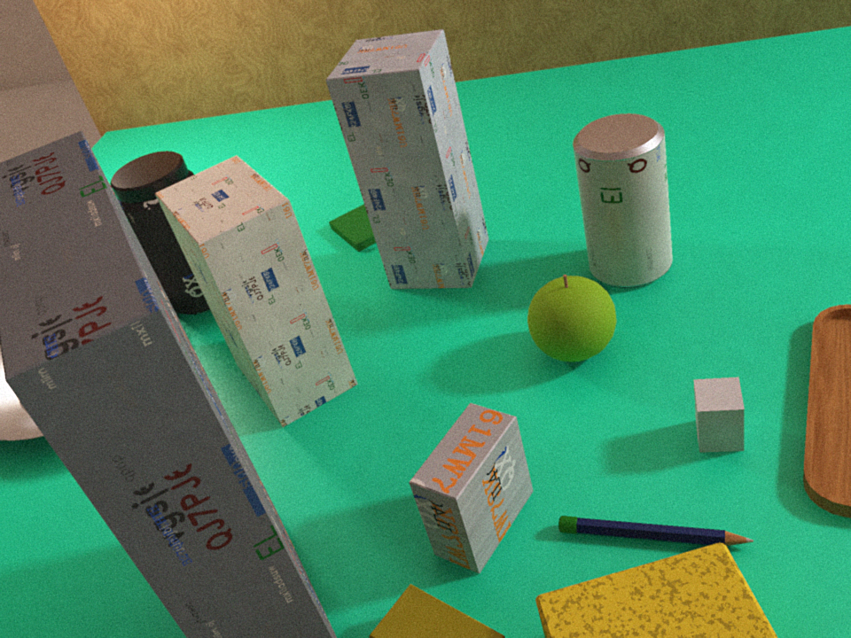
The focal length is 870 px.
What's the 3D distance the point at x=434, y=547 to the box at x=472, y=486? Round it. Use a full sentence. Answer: The distance from the point at x=434, y=547 to the box at x=472, y=486 is 0.06 m.
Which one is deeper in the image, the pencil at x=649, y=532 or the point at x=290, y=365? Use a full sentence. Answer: Given the point at x=290, y=365 and the pencil at x=649, y=532, the farther one from the lens is the point at x=290, y=365.
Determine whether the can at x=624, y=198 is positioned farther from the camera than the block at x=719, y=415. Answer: yes
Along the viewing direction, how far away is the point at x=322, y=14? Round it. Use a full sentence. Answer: The distance from the camera to the point at x=322, y=14 is 1.05 m.
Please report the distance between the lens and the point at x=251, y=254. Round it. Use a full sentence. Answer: The camera sees the point at x=251, y=254 at a depth of 0.58 m.
